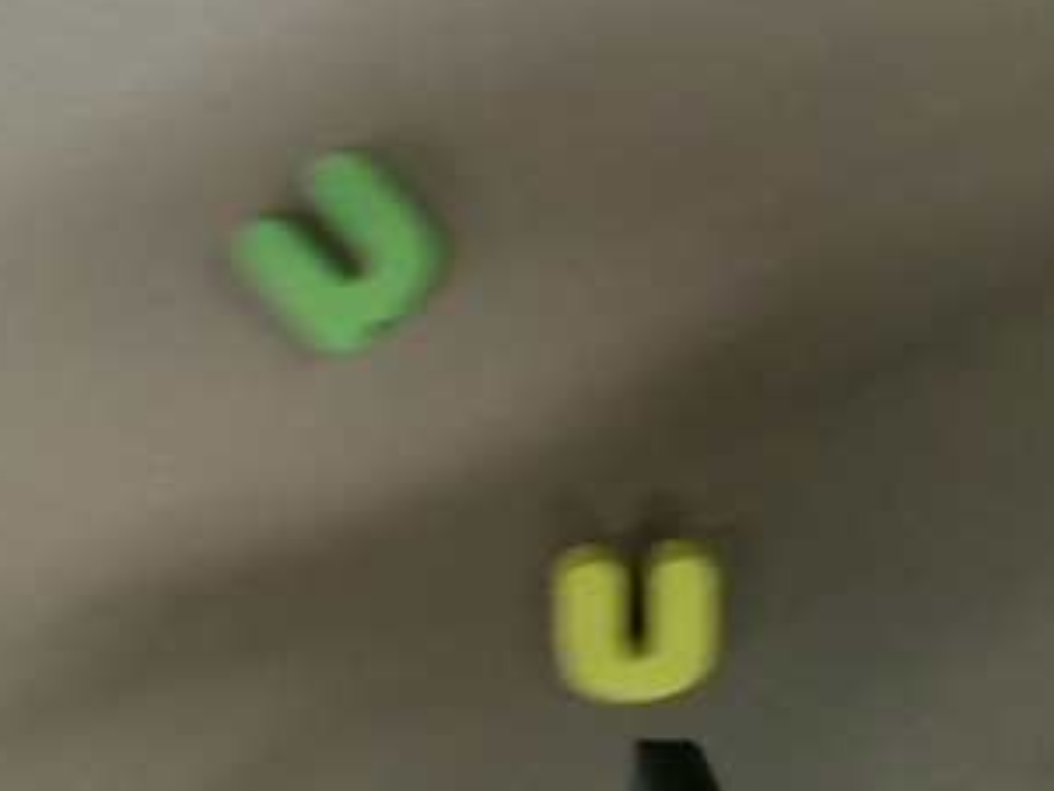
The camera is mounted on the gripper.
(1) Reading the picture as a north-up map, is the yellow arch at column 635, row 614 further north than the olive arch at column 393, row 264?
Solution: no
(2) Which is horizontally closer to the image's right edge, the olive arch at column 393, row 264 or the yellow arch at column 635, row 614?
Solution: the yellow arch
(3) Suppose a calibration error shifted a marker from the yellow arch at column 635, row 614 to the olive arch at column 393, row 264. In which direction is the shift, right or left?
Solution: left
